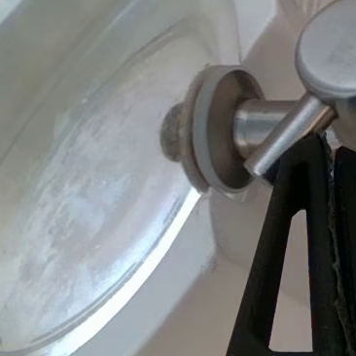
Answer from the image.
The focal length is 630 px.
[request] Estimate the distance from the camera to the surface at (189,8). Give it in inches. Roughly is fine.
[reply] About 7 inches
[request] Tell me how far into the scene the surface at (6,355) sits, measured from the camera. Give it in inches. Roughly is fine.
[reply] About 7 inches
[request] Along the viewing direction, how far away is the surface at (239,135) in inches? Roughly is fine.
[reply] About 6 inches
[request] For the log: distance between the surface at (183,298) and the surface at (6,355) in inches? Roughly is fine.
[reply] About 2 inches
